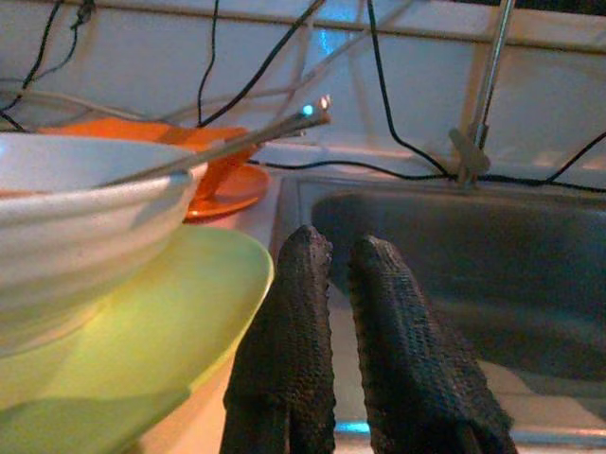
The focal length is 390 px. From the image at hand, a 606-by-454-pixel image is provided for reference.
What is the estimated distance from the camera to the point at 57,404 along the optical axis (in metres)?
0.126

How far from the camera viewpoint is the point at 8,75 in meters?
0.520

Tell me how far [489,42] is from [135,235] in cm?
54.2

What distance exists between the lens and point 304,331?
0.210ft

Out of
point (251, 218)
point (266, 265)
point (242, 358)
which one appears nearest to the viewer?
point (242, 358)

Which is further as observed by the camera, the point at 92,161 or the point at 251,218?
the point at 251,218

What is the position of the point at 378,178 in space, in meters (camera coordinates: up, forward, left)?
(0.075, 0.559, -0.107)

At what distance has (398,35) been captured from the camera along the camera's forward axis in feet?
1.651

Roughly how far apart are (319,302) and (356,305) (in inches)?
0.42

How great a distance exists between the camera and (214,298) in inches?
7.29

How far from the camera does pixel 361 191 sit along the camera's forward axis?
19.60 inches

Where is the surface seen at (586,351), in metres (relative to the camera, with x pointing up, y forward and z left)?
(-0.161, 0.494, -0.369)

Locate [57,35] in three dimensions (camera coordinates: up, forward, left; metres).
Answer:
(0.262, 0.503, 0.335)

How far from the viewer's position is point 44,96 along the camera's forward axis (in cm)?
52.4

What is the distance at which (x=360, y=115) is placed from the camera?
551 millimetres

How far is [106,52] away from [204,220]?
34.6cm

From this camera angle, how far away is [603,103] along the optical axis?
1.790 feet

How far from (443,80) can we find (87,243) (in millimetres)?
527

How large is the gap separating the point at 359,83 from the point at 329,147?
9.9 centimetres

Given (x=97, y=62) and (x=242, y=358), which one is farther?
(x=97, y=62)

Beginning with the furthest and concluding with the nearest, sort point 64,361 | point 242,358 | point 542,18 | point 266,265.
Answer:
point 542,18
point 266,265
point 64,361
point 242,358

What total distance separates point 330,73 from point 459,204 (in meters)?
0.255

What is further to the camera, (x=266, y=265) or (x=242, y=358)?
(x=266, y=265)
